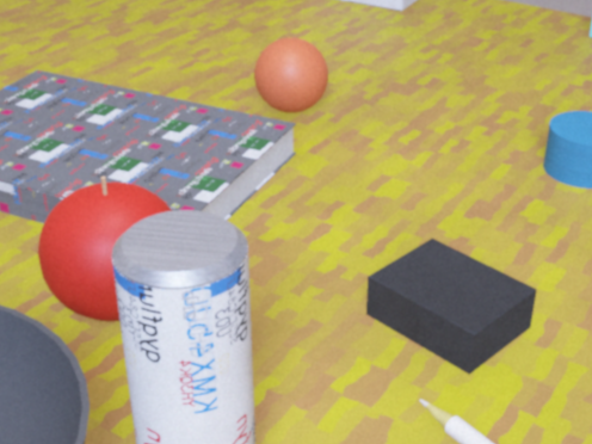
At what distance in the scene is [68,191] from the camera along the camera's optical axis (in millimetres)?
615

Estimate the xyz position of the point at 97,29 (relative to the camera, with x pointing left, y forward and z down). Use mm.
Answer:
(202, 951, -196)

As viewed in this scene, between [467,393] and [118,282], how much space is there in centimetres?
21.3

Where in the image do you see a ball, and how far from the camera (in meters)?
(291, 75), 0.739 meters

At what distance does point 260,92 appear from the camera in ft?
2.50

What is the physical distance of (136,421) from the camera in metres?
0.40

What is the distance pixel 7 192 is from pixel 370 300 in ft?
0.87

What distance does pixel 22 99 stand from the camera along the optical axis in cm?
74.0

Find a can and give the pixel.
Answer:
(189, 359)

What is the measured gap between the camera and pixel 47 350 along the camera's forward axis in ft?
1.37

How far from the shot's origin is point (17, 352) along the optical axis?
1.416ft

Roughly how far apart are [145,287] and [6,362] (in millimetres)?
127

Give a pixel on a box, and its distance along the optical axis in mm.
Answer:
(450, 303), 503 mm

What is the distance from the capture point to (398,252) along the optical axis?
598 mm

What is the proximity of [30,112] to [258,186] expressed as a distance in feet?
0.63

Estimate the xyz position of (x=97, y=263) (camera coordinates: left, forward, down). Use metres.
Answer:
(0.105, 0.492, 0.022)

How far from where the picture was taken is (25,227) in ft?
2.05
